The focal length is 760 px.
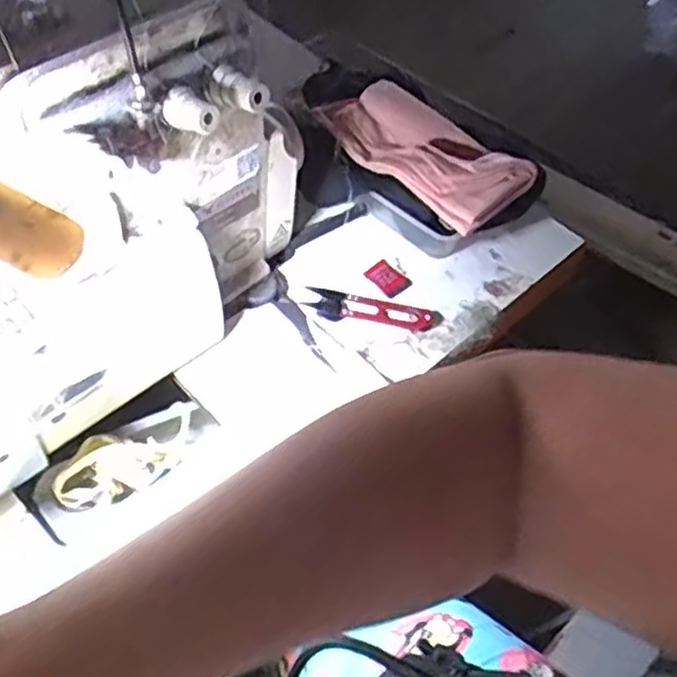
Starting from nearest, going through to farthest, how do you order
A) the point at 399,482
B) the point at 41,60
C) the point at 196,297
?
the point at 399,482
the point at 41,60
the point at 196,297

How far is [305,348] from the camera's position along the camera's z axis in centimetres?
55.8

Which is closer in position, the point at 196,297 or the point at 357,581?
the point at 357,581

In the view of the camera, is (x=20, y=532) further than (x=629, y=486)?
Yes

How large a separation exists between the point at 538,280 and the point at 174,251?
30.6 centimetres

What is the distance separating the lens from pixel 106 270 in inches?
17.63

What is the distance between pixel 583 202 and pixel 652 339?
0.194 m

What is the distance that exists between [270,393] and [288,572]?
29.2 centimetres

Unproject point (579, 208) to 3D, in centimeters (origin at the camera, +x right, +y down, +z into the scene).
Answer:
(30.5, -16.5, 97.7)

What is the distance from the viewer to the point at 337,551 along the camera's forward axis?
260mm

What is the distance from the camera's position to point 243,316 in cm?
57.7

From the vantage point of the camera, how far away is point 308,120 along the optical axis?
2.108ft

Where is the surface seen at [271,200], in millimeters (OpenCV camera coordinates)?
(-49, -101, 560)

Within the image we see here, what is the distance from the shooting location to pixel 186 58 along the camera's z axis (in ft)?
1.388

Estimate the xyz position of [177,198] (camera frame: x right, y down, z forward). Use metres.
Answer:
(-0.101, -0.087, 0.475)

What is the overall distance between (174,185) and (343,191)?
0.649 feet

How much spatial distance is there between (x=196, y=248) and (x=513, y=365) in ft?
0.858

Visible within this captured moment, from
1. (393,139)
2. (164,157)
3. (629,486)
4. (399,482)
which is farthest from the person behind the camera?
(393,139)

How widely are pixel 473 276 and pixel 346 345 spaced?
13.3 cm

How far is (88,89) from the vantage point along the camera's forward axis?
391mm

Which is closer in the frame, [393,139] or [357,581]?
[357,581]

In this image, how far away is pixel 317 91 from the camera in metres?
0.675

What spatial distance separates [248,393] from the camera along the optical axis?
1.751ft
